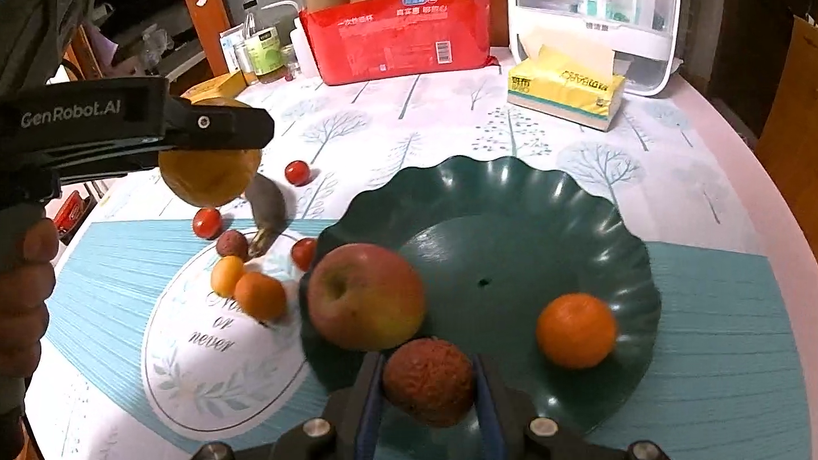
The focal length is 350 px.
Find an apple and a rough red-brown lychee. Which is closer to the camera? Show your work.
Apple: pixel (364, 295), depth ≈ 17.7 cm
Rough red-brown lychee: pixel (429, 381), depth ≈ 10.1 cm
Depths: 10.1 < 17.7
Closer: rough red-brown lychee
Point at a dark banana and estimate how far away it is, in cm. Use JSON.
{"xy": [267, 209], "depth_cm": 29.5}
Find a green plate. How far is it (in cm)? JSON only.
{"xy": [541, 221], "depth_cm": 26.5}
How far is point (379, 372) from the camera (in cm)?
10.5
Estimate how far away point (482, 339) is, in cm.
21.2
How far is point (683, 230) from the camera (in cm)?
25.1
